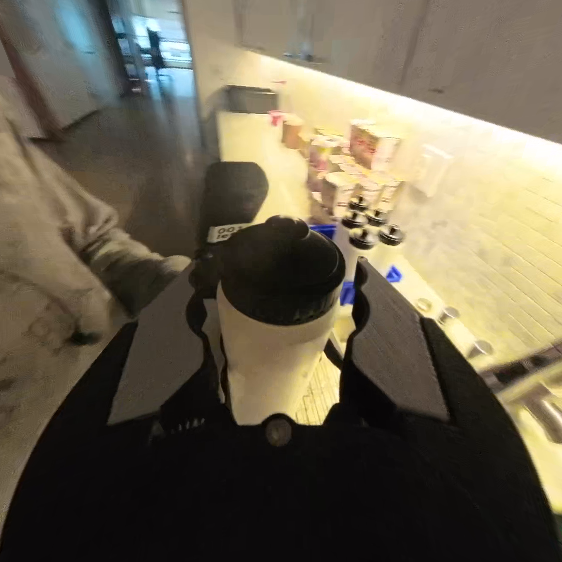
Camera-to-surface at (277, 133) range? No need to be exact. 6 ft
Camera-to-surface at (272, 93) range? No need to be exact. 8 ft
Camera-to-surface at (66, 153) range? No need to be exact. 11 ft
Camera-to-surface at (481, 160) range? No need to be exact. 2 ft
